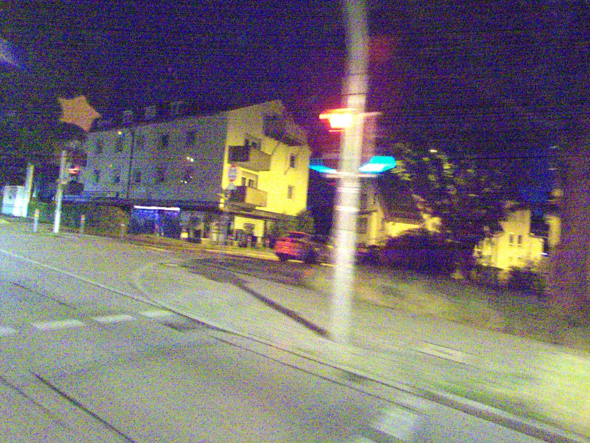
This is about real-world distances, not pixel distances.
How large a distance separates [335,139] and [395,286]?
604cm

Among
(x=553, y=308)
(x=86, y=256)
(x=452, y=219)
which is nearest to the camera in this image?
(x=553, y=308)

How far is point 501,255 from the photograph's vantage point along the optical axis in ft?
132

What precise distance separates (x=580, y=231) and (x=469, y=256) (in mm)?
11583

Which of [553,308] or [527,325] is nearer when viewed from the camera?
[527,325]

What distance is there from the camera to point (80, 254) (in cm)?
1070

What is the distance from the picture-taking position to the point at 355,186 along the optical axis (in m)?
5.38

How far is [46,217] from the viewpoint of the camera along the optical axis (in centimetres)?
2105

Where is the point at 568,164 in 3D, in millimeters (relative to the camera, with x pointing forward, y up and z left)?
(8098, 1268, -6279)

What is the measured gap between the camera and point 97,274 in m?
8.11

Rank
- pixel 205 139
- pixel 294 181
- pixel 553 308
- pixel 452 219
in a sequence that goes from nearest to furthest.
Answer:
pixel 553 308 → pixel 452 219 → pixel 205 139 → pixel 294 181

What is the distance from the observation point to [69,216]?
20.6m

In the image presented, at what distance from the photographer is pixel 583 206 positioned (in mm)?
7683

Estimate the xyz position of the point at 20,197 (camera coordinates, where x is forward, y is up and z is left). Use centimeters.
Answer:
(2198, 131, 1591)

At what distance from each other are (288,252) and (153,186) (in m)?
17.0

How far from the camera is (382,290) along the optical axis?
820cm

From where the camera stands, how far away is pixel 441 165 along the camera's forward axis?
17.6 metres

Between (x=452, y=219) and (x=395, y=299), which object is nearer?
(x=395, y=299)

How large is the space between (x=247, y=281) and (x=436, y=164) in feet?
40.5

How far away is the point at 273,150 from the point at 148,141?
33.9 feet

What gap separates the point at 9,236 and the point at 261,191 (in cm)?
1587

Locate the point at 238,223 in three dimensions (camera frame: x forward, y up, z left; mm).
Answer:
(27274, -140, 4163)

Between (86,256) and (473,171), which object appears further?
(473,171)
